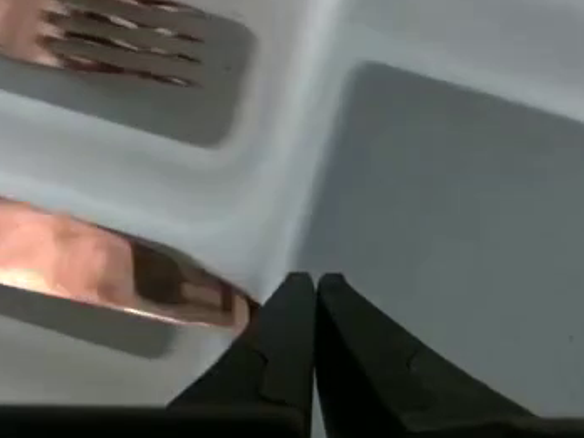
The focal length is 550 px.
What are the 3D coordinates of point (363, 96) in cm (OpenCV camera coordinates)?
(1.8, -3.1, 13.8)

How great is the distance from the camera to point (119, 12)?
130 mm

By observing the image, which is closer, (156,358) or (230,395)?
(230,395)

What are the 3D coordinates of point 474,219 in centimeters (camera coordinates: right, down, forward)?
(4.6, 0.0, 14.3)

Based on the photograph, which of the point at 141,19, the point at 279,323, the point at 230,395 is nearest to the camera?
the point at 230,395

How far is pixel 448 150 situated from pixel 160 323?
0.290 ft

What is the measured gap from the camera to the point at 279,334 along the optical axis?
7.7cm

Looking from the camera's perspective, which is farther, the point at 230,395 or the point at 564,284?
the point at 564,284

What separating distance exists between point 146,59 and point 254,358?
0.092 meters

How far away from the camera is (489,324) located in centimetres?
14.8

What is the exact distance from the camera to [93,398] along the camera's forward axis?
150mm

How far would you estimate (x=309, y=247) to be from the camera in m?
0.143

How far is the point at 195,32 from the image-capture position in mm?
133

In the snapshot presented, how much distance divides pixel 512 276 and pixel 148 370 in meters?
0.100

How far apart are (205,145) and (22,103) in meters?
0.048

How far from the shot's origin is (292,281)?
0.102 meters

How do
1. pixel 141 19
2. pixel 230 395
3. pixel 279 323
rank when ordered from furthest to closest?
pixel 141 19
pixel 279 323
pixel 230 395

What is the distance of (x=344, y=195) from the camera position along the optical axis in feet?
0.462

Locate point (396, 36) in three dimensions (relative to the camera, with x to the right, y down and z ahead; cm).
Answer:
(2.6, -4.5, 13.4)

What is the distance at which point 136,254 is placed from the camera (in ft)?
0.446

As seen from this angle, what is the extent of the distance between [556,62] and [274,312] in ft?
0.328

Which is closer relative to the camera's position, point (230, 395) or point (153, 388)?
point (230, 395)

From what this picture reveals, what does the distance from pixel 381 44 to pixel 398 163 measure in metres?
0.030
